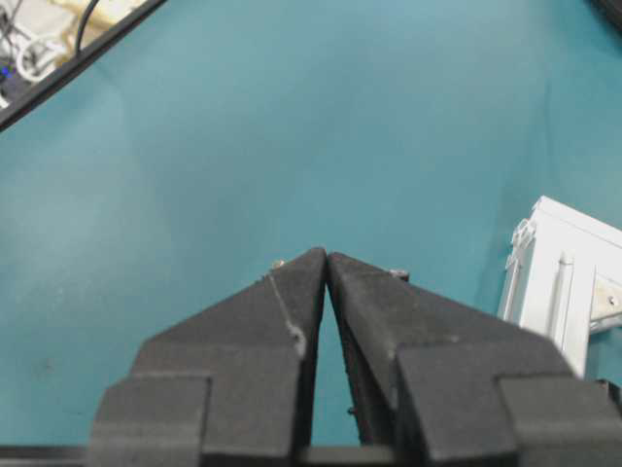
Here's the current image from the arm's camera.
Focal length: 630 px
Input: How much further from the lens than pixel (502, 276) is pixel (425, 96)? Tell me briefly.
Output: 0.074 m behind.
Input: quick q: pixel (225, 187) farther from cam than pixel (376, 89)?
Output: no
Input: Pixel (225, 187) and pixel (376, 89): distance? Answer in a sentence.
Output: I get 0.120 m.
Input: Camera-to-pixel (135, 133) range? Answer in a sentence.
Output: I'd estimate 0.304 m.
Input: Tell me the distance from the viewpoint to pixel (112, 147). Answer in a sentence.
Output: It's roughly 0.295 m from the lens.
Input: Find the depth of pixel (561, 305). Tell me briefly.
Output: About 0.260 m from the camera.
Input: How far would I have to move to get from pixel (425, 96) to pixel (135, 133) in a straight line? Tell me briefly.
Output: Approximately 0.167 m.
Input: What is the distance between pixel (112, 147) and pixel (502, 276), measured point to point? Tell me briefly.
Output: ~0.192 m
